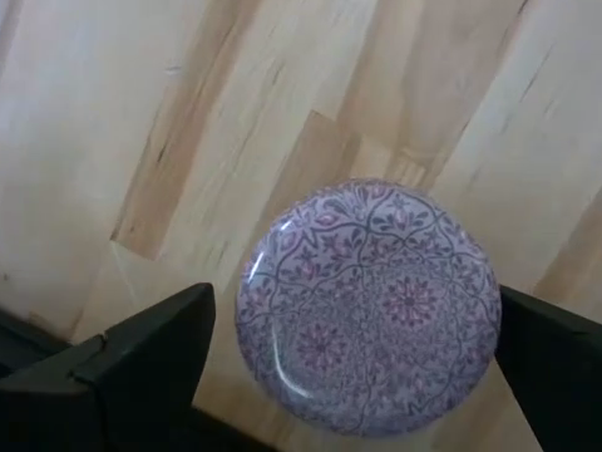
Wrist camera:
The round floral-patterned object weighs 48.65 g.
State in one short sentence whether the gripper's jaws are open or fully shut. The gripper's jaws are open, with one on either side of the object.
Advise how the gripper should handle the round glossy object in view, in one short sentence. Grip it gently from opposite sides, since its smooth surface could slip.
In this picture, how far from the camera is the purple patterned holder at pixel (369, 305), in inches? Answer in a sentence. The distance from the camera to the purple patterned holder at pixel (369, 305) is 3.5in.
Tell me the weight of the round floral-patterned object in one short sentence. The round floral-patterned object weighs 48.65 g.
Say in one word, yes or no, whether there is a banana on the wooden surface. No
